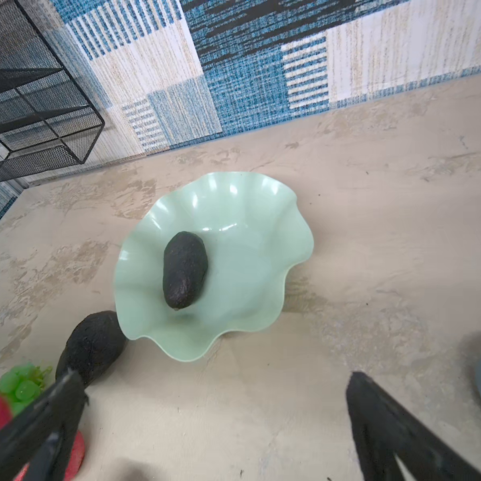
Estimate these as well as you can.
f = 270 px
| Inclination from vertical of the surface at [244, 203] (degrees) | 31 |
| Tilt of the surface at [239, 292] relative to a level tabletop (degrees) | 7 |
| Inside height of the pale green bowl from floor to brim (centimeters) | 5.4 |
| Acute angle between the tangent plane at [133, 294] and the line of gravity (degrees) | 54 |
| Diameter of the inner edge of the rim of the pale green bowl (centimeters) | 20.8 |
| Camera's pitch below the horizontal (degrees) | 48 |
